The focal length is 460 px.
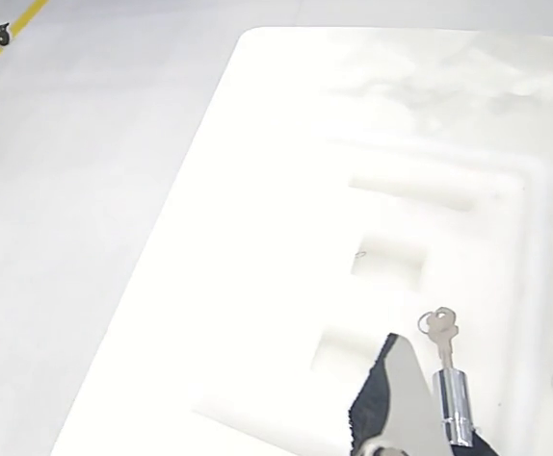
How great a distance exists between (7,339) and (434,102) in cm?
102.4

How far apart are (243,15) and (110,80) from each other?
0.65m

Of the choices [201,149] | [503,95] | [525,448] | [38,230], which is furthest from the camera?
[38,230]

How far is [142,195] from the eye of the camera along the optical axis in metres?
1.39

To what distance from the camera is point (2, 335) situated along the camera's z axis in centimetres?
103.2

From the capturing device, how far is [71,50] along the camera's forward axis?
2.11m

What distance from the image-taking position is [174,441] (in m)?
0.29

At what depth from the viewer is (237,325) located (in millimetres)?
352

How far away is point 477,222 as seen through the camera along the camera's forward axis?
16.23 inches

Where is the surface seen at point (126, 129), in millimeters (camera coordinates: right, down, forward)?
(-521, -357, 1638)

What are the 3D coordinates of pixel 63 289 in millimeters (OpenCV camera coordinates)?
(-556, 151, 1137)

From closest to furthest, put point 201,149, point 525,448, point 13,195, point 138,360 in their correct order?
point 525,448 → point 138,360 → point 201,149 → point 13,195

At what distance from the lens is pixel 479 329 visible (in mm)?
338

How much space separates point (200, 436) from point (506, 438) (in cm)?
18.1

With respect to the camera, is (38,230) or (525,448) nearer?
(525,448)

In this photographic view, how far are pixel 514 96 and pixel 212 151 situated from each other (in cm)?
33.0

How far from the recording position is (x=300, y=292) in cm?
35.7

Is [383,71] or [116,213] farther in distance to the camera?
[116,213]

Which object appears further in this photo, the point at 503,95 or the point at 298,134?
the point at 503,95

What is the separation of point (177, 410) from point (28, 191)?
53.83 inches

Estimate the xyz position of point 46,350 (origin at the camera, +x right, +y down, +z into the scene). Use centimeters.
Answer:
(-54.5, 28.7, 100.3)

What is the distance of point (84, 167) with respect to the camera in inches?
58.95

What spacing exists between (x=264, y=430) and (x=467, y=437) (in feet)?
0.38
